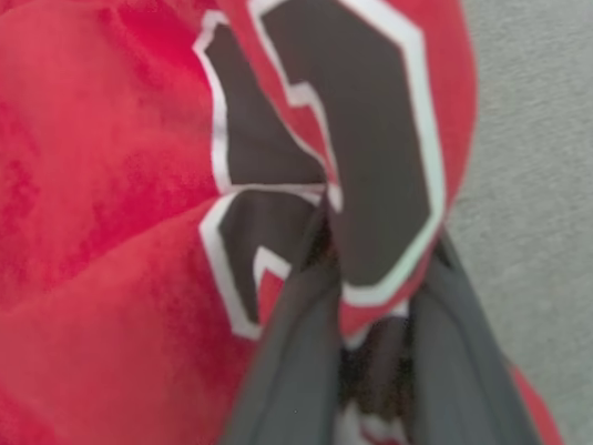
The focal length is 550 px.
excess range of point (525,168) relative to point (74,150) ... 1.4 in
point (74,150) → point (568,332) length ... 6.1 in
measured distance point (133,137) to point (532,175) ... 5.0 in
